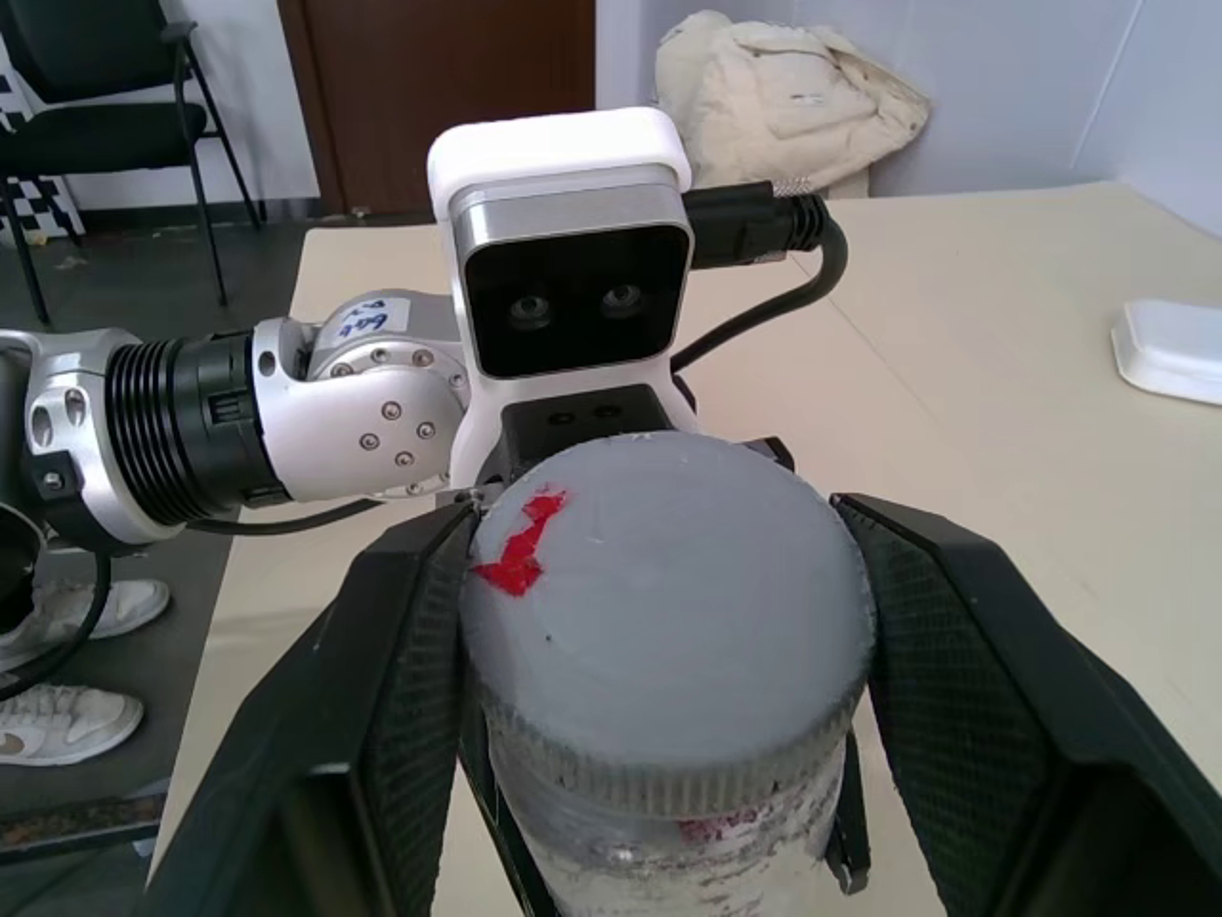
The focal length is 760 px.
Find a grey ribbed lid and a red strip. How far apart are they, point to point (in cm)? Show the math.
Grey ribbed lid: at (676, 667), depth ≈ 7.7 cm
Red strip: at (516, 572), depth ≈ 8.7 cm
Difference across the image ≈ 1.9 cm
Depth difference = 8.7 − 7.7 = 1.0 cm
Total distance = √(difference across the image² + depth difference²) = √(1.9² + 1.0²) = 2.1 cm
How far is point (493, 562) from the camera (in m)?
0.089
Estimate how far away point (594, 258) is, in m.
0.133
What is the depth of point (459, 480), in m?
0.181
